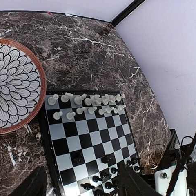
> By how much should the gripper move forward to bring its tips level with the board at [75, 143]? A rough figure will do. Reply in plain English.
Still 164mm.
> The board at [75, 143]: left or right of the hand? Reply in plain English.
Going by the photo, left.
